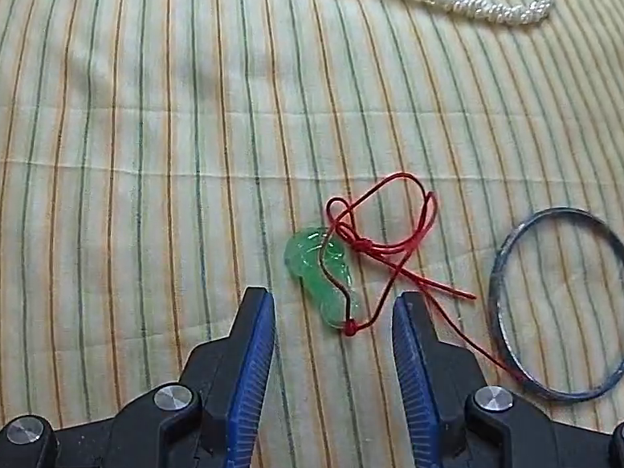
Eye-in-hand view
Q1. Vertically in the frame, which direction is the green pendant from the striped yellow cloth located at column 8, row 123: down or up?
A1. down

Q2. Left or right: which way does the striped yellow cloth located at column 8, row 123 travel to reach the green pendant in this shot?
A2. right

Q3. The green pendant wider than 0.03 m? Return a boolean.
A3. false

